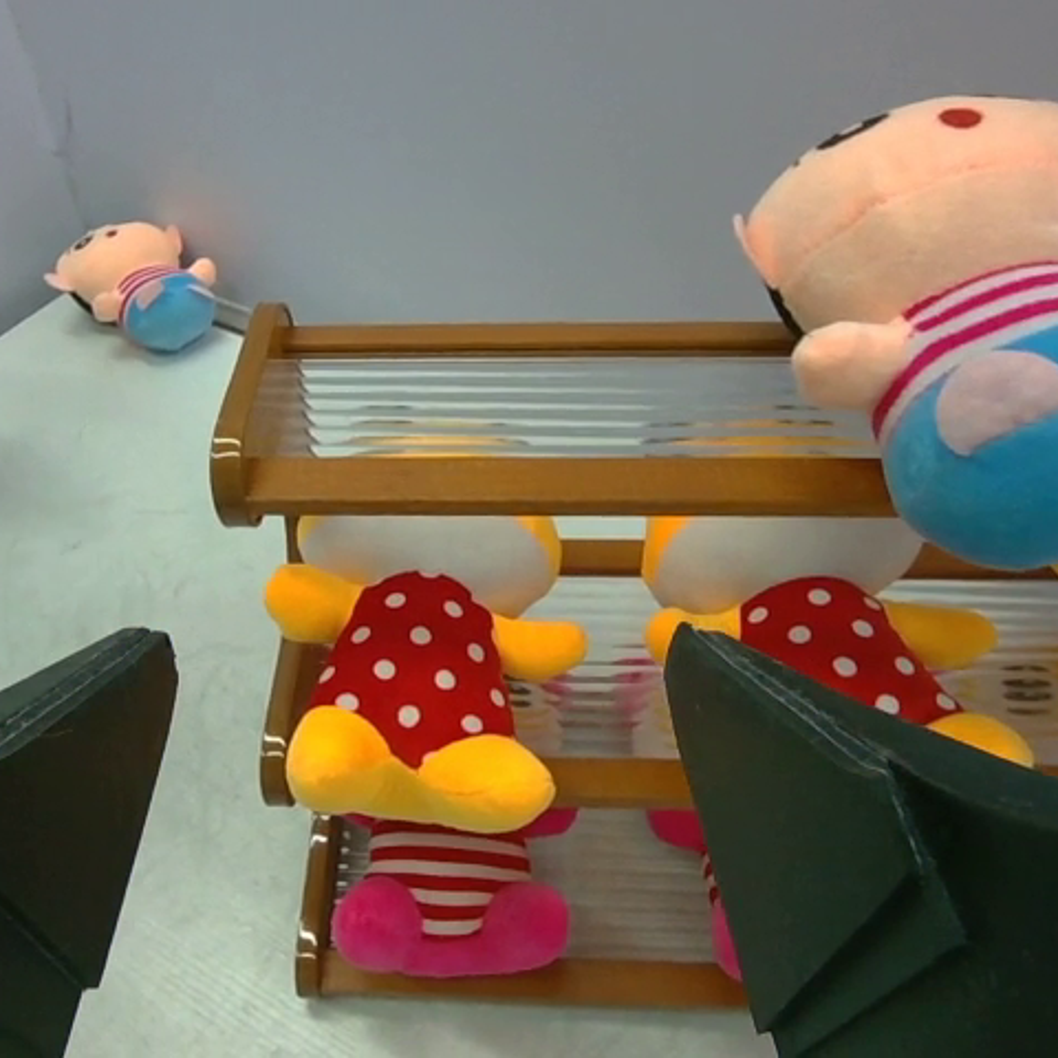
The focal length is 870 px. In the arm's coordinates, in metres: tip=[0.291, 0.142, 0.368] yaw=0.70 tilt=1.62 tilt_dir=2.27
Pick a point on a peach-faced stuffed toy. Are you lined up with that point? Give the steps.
Peach-faced stuffed toy: pixel (942, 252)
Spot straight below the gripper: below the image
Gap right in the image: about 0.155 m
Gap up in the image: about 0.142 m
Image right, in the arm's axes = (cos(yaw), sin(yaw)) = (cos(0.70), sin(0.70)) = (0.765, 0.644)
Image up, in the arm's axes = (-sin(yaw), cos(yaw)) = (-0.644, 0.765)
Move = gap right * image right + gap up * image up = 0.155 * (0.765, 0.644) + 0.142 * (-0.644, 0.765) = (0.027, 0.208) m
New position = tip + move = (0.291, 0.142) + (0.027, 0.208) = (0.318, 0.350) m
Distance to move = sqrt(0.027^2 + 0.208^2) = 0.210 m
Lined up (within 0.02 m)? 0.210 >= 0.02, so no
